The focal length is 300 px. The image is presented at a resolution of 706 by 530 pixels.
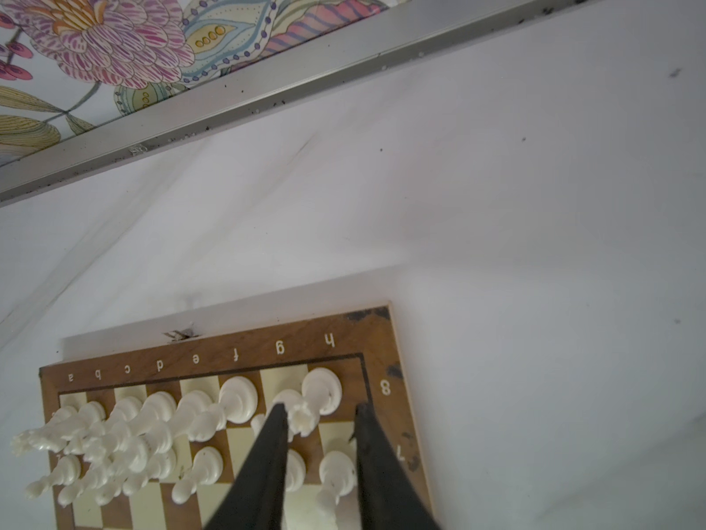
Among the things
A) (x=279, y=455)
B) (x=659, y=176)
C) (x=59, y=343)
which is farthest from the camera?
(x=59, y=343)

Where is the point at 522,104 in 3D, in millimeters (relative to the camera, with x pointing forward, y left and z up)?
(130, -69, 62)

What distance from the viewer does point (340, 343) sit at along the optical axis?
5.24 inches

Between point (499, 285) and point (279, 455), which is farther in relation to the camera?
point (499, 285)

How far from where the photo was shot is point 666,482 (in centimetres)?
12.7

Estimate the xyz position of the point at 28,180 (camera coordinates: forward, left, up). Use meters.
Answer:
(0.216, 0.274, 0.067)

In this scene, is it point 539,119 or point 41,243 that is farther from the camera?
point 41,243

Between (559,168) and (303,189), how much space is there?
0.110 m

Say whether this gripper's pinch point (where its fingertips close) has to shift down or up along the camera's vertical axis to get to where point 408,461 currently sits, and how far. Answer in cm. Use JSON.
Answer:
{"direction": "down", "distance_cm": 2.9}

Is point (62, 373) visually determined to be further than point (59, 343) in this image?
No

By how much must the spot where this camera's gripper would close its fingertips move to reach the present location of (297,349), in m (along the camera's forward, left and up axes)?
(0.042, 0.014, 0.010)

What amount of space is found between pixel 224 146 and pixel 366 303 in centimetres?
11.4

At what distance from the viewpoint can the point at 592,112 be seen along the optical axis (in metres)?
0.125

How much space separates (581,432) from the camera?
5.15 inches

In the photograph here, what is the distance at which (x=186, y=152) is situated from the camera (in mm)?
165

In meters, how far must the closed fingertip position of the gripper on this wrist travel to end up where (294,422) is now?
0.040

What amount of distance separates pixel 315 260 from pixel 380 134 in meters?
0.065

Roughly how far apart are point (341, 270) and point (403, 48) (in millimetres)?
111

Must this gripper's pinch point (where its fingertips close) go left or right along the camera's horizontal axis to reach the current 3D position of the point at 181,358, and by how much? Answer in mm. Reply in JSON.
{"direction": "left", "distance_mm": 81}

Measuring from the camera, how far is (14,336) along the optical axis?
0.675 ft

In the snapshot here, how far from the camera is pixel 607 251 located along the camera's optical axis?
0.126 m

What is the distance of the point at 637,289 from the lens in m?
0.125

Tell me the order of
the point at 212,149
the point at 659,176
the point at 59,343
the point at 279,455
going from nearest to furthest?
the point at 279,455 < the point at 659,176 < the point at 212,149 < the point at 59,343

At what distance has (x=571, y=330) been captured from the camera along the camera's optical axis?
130mm

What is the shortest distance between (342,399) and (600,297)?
0.358 ft

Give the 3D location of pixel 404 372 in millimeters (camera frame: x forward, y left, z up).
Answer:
(130, -21, -42)

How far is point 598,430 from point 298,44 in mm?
228
